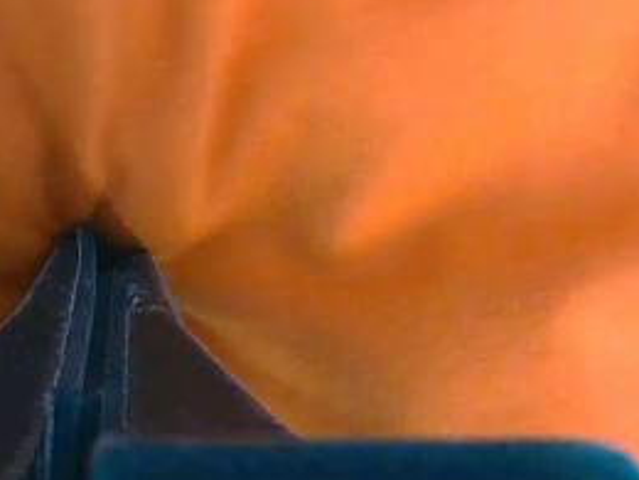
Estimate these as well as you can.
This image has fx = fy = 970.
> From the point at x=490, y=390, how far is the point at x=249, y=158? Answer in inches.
~1.8 inches
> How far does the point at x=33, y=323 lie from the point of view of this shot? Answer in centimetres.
~10.5 centimetres
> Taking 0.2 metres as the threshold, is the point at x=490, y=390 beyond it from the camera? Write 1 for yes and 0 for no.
0
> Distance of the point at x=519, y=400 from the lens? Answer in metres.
~0.140 metres
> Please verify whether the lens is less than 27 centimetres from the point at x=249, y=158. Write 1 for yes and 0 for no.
1
